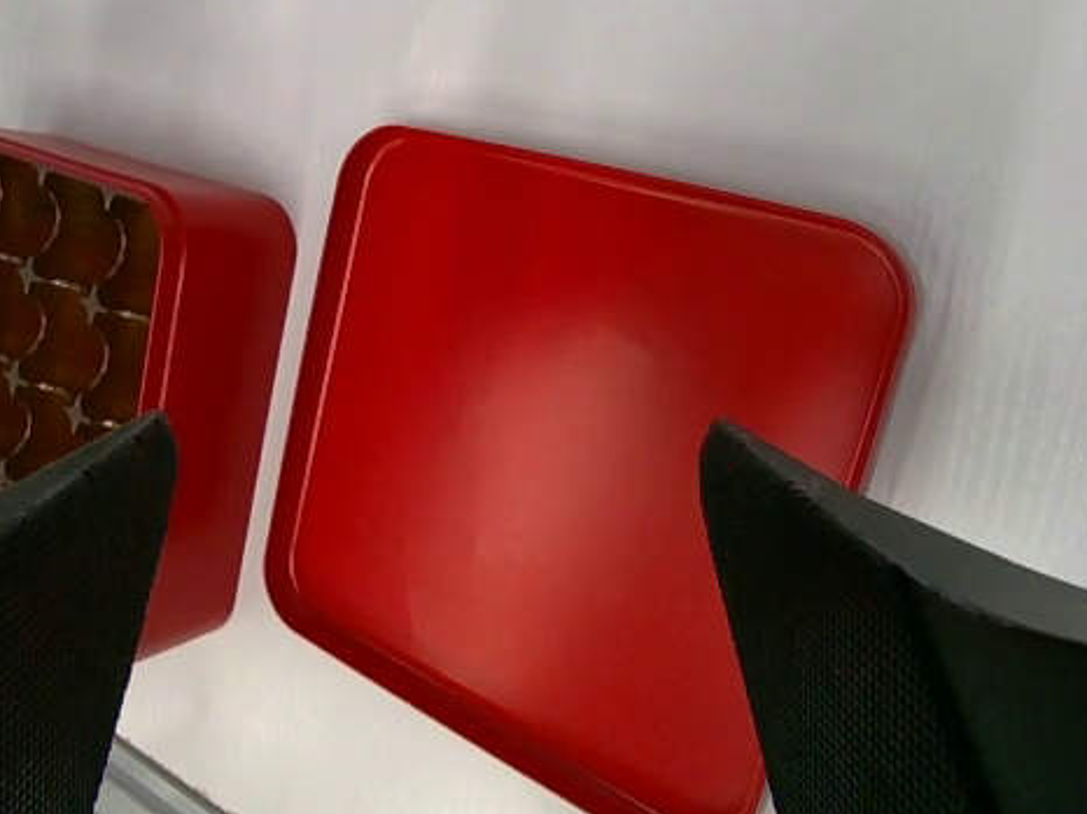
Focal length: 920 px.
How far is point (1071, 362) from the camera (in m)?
0.209
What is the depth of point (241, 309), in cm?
32.4
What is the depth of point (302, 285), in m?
0.341
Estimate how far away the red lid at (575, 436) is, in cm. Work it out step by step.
Real size ≈ 18.8 cm
Opposite edges: (492, 750), (644, 178)
Apparent size = sqrt((644 - 492)^2 + (750 - 178)^2) = 592 px
Depth = focal length * real size / apparent size = 920 * 18.8 / 592 = 29.2 cm
